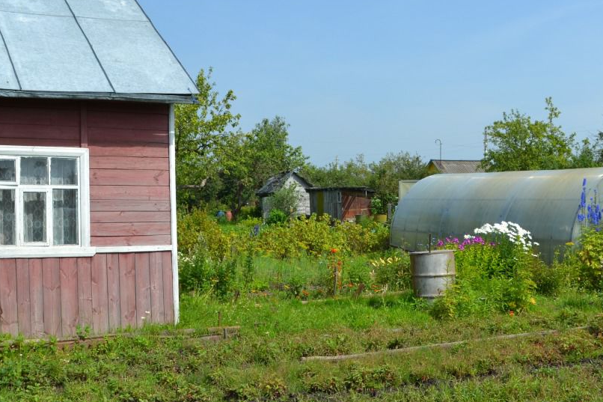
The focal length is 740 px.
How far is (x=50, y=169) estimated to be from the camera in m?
9.37

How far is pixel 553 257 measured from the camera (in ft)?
45.7

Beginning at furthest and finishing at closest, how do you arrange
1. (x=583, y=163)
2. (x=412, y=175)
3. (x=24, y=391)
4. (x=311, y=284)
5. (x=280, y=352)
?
(x=412, y=175) → (x=583, y=163) → (x=311, y=284) → (x=280, y=352) → (x=24, y=391)

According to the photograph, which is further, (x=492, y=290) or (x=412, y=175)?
(x=412, y=175)

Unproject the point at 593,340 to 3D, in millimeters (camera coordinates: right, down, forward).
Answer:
(3356, 1599, 8311)

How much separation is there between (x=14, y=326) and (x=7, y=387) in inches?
85.1

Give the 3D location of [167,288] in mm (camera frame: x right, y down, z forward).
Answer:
(-1778, 1163, 9892)

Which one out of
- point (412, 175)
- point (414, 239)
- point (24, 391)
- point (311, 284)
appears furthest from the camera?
point (412, 175)

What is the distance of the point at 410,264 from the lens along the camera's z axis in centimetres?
1234

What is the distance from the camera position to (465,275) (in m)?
11.3

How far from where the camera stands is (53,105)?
9.39 metres

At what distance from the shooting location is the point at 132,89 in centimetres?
952

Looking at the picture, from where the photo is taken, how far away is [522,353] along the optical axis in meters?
7.72

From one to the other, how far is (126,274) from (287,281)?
3909 mm

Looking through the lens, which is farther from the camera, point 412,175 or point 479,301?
point 412,175

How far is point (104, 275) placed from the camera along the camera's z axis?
9555 millimetres

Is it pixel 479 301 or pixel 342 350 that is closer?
pixel 342 350

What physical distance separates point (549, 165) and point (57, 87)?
21.2m

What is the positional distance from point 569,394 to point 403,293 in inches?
228

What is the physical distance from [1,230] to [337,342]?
4.29 m

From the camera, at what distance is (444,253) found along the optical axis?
10942mm

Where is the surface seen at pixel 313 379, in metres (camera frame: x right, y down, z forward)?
(0.12, 1.67, 6.93)

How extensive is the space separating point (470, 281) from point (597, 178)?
191 inches
